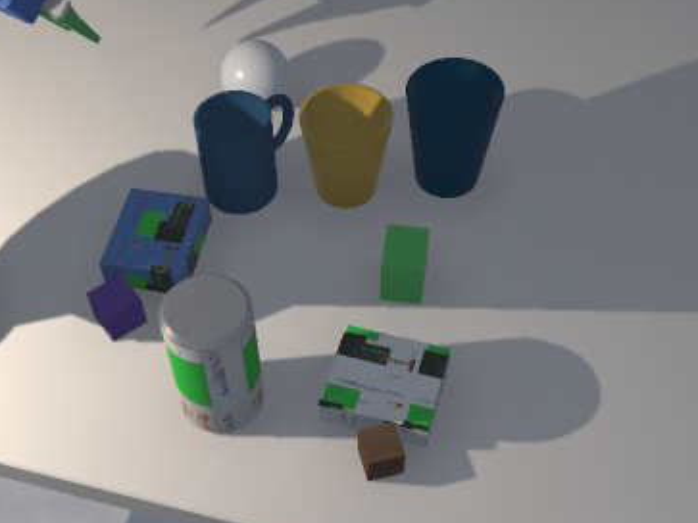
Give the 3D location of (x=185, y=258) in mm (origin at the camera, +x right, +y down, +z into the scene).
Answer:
(-137, -3, 860)

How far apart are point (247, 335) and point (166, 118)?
369 millimetres

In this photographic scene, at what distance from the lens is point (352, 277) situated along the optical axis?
2.900 ft

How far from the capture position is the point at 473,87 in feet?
2.999

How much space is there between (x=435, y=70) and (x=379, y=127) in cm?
6.8

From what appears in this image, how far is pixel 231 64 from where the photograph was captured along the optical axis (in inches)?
38.21

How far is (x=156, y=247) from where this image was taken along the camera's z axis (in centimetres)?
86.8

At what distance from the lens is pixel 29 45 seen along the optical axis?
108.2 cm

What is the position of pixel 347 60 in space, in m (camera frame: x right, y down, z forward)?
(-0.003, -0.204, 1.059)

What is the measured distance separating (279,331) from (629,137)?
0.385 m

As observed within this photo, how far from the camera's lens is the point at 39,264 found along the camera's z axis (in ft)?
2.938

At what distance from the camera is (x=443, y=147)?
879mm

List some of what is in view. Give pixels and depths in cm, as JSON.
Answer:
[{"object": "cup", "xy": [452, 143], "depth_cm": 87.3}, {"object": "mug", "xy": [243, 164], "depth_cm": 88.1}, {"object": "block", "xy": [404, 264], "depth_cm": 83.2}]

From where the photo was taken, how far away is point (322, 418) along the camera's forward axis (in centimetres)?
79.2
